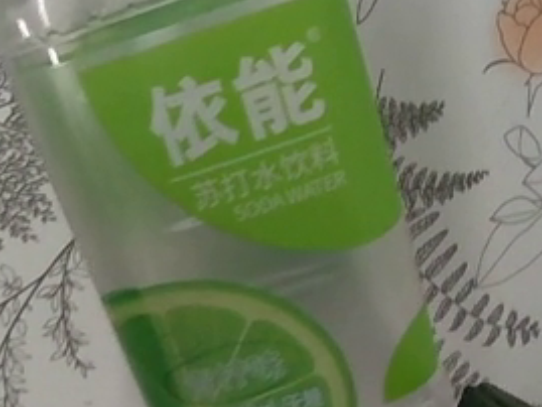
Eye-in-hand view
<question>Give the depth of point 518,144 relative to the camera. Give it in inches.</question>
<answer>roughly 7.4 inches</answer>
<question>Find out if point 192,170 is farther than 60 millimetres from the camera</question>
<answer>yes</answer>
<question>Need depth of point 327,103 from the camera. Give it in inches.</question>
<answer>roughly 4.9 inches</answer>
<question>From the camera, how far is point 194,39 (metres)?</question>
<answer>roughly 0.119 metres</answer>
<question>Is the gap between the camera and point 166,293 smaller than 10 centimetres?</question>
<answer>no</answer>
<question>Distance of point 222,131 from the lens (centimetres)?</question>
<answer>roughly 12.3 centimetres</answer>
